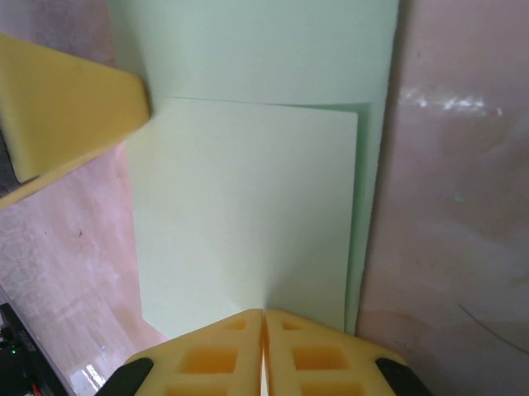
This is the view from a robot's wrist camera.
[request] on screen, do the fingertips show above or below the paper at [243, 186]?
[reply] Below
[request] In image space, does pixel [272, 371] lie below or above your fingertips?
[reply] Below
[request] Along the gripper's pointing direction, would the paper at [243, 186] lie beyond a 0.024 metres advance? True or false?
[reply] False
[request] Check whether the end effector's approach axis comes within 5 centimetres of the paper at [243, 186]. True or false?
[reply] True
